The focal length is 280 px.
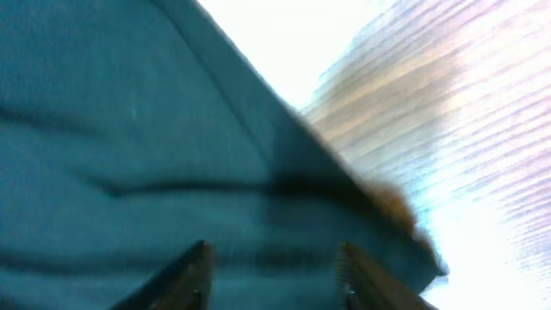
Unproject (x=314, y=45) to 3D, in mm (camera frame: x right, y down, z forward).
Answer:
(20, -53, 137)

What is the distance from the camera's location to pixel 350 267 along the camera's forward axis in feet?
0.255

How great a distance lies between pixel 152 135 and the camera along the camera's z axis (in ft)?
0.542

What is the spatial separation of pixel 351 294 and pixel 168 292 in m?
0.050

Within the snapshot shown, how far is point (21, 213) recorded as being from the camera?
0.672 ft

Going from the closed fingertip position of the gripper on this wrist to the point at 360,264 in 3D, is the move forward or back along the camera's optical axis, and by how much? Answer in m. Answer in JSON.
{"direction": "back", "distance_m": 0.022}

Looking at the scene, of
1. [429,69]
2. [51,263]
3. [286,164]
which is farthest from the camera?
[51,263]

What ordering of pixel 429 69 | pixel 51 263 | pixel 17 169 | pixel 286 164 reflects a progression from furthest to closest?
1. pixel 51 263
2. pixel 17 169
3. pixel 286 164
4. pixel 429 69

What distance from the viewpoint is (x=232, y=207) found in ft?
0.557

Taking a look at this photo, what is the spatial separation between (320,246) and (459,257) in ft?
0.255

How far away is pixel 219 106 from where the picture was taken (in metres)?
0.153

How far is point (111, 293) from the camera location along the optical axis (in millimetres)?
217

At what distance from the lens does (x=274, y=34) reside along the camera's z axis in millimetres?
139

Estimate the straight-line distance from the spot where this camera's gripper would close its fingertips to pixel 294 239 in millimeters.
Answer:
77

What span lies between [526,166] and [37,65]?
272 millimetres

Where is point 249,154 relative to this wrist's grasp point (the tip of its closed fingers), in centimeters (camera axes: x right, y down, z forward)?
(-1.3, -3.4, 6.3)

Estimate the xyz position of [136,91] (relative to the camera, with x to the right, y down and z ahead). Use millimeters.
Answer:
(-78, -36, 159)

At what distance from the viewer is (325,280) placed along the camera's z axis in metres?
0.175

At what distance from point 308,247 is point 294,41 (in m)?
0.117

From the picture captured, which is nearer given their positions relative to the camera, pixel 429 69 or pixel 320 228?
pixel 429 69

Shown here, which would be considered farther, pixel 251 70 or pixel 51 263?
pixel 51 263

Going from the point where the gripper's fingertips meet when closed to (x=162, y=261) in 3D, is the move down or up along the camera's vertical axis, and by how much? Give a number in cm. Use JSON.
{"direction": "down", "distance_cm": 4.1}

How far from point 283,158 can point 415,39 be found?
0.281 ft

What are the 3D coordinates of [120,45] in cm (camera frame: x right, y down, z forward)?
(-8.4, -6.0, 15.2)

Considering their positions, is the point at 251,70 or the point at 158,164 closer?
the point at 251,70

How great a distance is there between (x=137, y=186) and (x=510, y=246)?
0.219 metres

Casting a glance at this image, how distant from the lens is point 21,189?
7.75 inches
